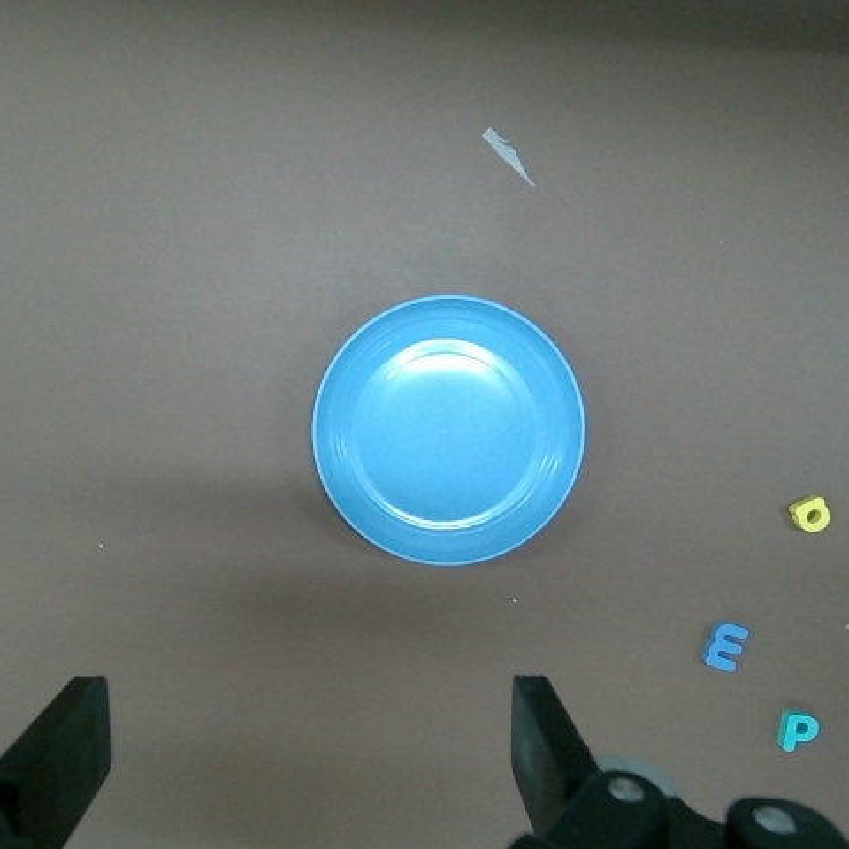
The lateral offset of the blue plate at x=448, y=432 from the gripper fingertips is 8 cm right.
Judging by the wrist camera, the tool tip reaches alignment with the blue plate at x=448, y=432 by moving up.
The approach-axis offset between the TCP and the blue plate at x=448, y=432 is 36 cm.
